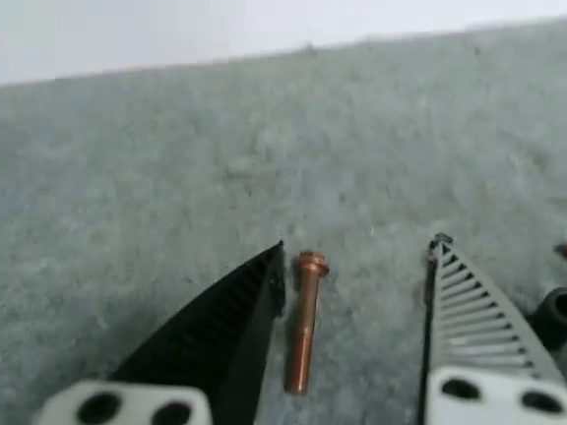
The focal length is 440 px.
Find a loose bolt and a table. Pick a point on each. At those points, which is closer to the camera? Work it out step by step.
Loose bolt: pixel (304, 322), depth ≈ 21.9 cm
Table: pixel (386, 150), depth ≈ 31.5 cm
Depths: 21.9 < 31.5
Closer to the camera: loose bolt
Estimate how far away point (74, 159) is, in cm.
35.4
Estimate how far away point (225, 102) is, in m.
0.38
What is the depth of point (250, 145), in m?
0.34
